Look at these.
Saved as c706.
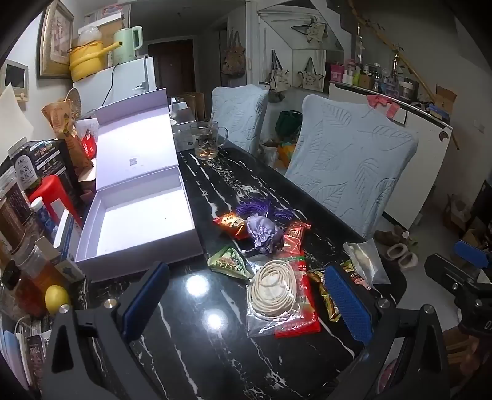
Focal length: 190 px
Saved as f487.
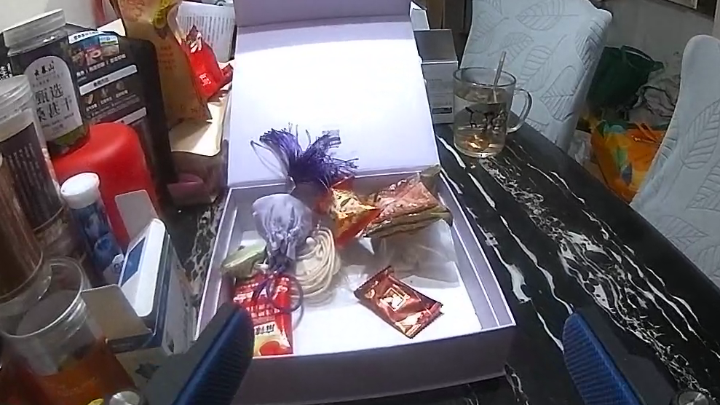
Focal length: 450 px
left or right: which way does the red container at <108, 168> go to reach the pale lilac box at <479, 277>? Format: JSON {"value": "right"}
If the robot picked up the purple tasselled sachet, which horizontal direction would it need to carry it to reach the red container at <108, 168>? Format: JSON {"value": "left"}
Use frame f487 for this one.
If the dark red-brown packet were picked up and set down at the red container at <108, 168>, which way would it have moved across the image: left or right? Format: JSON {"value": "left"}
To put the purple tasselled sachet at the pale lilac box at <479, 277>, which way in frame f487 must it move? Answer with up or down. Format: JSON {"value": "down"}
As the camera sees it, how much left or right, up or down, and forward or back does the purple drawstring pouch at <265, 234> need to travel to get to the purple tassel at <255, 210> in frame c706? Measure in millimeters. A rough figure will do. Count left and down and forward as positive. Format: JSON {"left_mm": 9, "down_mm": -34, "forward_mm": 98}
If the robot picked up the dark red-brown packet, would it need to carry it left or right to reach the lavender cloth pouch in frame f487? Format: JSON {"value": "left"}
